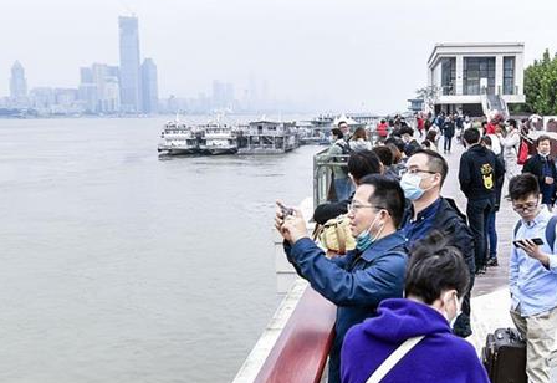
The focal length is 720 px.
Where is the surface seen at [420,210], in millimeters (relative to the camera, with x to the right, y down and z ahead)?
(760, 104, 3919)

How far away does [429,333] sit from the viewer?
188cm

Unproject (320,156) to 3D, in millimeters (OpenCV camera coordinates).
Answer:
(508, -433, 8930)

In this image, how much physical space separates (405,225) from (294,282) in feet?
15.6

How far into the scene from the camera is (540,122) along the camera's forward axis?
32970 mm

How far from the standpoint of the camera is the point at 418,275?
80.8 inches

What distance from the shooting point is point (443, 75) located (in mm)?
56796

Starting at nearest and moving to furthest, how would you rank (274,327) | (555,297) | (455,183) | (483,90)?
1. (555,297)
2. (274,327)
3. (455,183)
4. (483,90)

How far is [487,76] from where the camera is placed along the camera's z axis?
56066 millimetres

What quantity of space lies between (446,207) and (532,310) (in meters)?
0.83

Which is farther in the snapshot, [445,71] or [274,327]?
[445,71]

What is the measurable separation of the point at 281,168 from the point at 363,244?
5569 cm

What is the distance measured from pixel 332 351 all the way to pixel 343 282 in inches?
23.0

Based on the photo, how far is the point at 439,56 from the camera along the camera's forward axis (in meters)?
55.9

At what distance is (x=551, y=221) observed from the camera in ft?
13.4

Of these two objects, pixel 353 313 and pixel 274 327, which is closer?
pixel 353 313

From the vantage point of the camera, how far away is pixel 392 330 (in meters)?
1.89

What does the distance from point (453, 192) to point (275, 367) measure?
13.6m

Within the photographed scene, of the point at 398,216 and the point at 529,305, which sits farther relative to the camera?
the point at 529,305

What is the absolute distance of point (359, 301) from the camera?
8.71ft

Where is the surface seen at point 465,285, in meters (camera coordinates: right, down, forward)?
(0.53, 0.27, 2.10)

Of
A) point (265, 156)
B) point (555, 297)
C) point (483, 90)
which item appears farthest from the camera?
point (265, 156)

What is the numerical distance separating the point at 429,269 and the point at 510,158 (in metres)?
16.6
